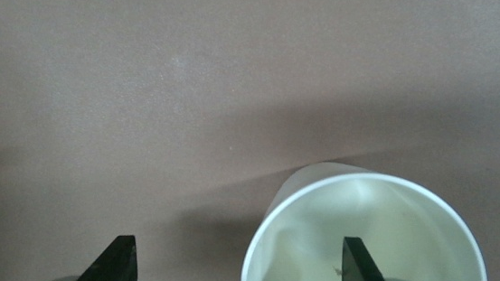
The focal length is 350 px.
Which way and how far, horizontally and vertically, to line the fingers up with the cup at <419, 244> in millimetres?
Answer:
right by 85 mm / up by 6 mm
